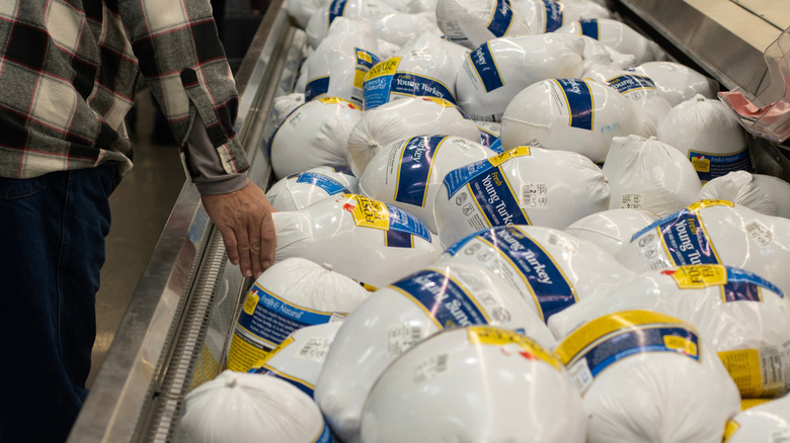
* **sensor-to-white plastic-wrapped turkey at (541, 264) distance (feet):** 4.9
